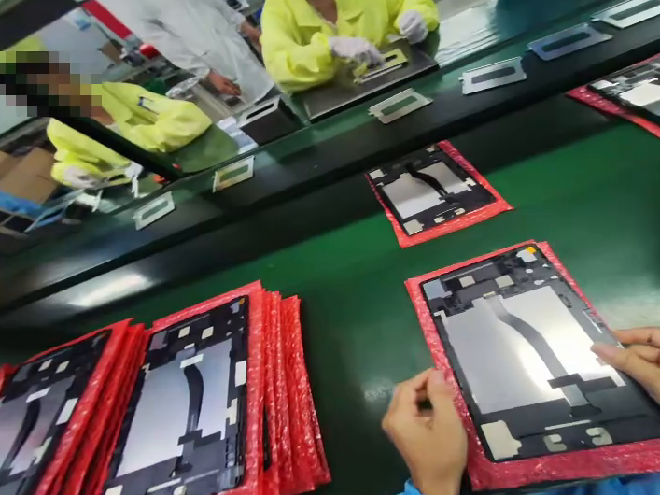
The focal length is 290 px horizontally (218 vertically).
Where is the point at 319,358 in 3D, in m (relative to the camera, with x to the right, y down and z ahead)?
(-0.012, 0.206, 0.417)

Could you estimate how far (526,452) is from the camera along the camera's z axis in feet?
0.686

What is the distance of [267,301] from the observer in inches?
16.88

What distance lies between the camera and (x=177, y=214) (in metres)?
1.107

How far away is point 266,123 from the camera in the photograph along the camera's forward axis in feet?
2.917

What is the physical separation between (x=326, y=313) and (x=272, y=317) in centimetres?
7.7

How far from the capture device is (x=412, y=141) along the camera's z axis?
0.621 meters

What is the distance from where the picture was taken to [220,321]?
421 millimetres

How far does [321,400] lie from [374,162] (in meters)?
0.581

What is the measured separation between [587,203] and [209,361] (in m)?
0.552

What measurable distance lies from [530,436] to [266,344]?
302mm

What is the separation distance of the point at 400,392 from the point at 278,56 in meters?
1.126

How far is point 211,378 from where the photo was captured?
0.359 m

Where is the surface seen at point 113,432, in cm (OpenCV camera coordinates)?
(-24.0, 28.3, 39.8)

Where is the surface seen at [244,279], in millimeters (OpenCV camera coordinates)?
(-148, 79, 593)

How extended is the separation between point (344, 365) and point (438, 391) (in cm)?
16.1

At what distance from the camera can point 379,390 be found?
360mm

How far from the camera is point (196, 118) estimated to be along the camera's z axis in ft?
3.774
